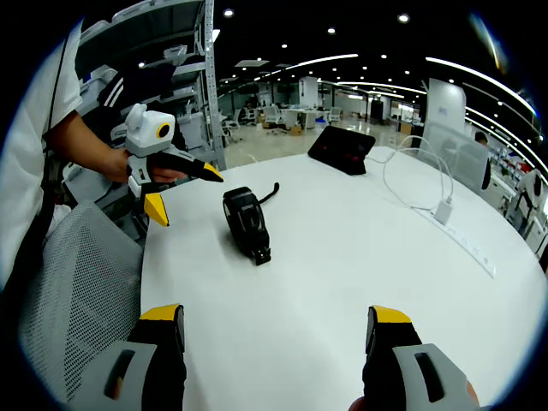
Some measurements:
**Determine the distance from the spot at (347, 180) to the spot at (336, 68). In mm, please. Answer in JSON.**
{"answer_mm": 6302}

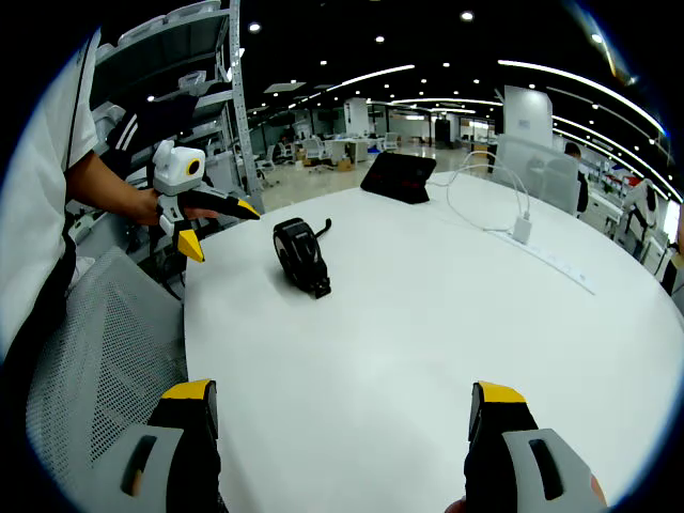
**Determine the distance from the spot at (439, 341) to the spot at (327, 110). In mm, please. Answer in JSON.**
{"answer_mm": 6627}

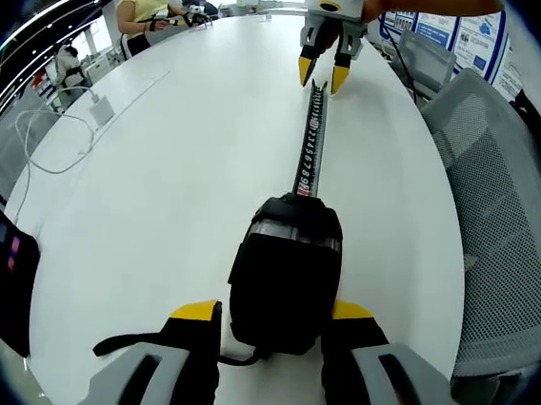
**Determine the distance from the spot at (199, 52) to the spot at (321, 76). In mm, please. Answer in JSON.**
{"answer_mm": 431}

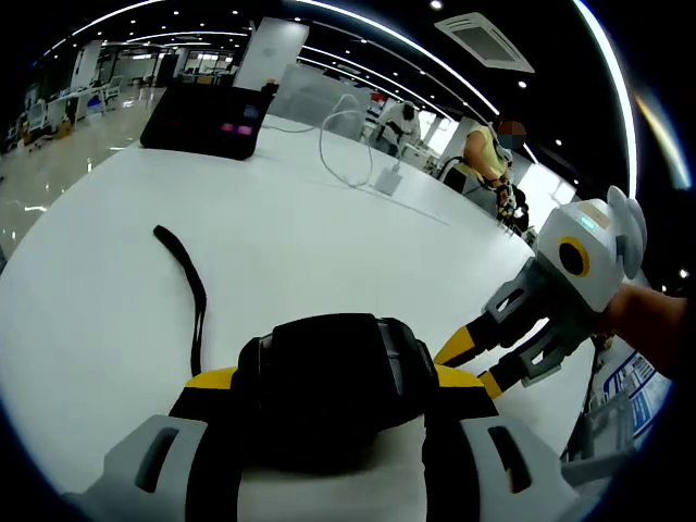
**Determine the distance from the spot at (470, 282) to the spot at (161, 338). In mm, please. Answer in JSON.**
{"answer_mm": 434}

